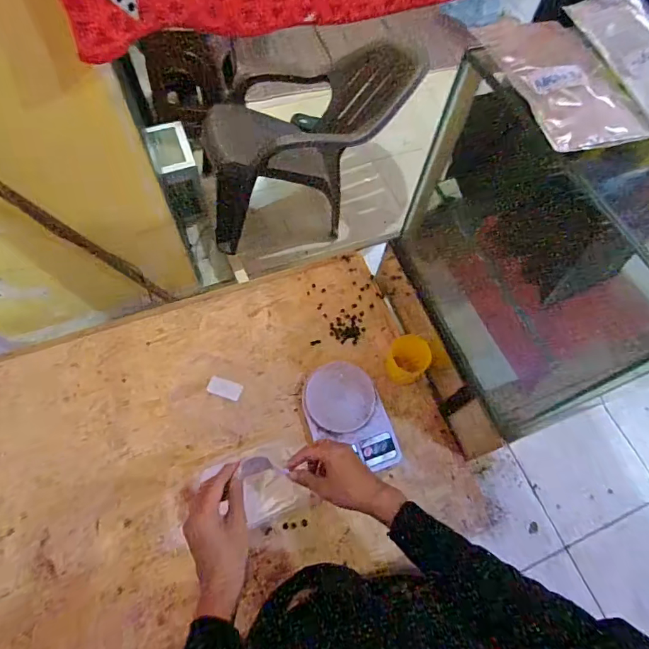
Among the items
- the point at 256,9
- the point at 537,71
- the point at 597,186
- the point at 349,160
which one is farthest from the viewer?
the point at 349,160

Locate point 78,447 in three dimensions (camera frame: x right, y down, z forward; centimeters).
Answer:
(-42.2, 20.2, 77.5)

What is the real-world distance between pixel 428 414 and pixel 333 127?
1248 mm

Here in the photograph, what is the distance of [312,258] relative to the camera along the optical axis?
175.0 cm

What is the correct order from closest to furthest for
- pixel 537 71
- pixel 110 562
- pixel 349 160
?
1. pixel 537 71
2. pixel 110 562
3. pixel 349 160

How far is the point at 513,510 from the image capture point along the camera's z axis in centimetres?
148.9

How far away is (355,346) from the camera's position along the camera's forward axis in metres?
0.880

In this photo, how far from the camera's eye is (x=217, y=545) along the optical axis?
1.723 ft

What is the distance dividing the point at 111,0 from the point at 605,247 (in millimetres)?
828

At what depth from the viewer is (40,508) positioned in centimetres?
74.2

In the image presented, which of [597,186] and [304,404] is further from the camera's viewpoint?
[304,404]

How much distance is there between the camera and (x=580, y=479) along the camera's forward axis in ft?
4.975

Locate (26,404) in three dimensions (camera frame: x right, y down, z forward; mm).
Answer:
(-541, 136, 807)

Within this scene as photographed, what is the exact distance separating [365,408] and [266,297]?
0.305 meters

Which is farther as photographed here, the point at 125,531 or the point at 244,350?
the point at 244,350

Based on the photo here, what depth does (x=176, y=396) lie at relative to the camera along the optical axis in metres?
0.821

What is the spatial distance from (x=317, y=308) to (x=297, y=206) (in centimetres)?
113.5

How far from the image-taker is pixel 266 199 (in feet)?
6.140

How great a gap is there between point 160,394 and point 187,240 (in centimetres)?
103.0

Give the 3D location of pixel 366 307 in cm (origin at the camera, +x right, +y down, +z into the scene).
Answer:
(8.7, -4.5, 91.8)

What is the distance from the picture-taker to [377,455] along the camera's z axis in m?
0.791

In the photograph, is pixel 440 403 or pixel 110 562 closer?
pixel 110 562

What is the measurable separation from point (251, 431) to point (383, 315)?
34.3 centimetres
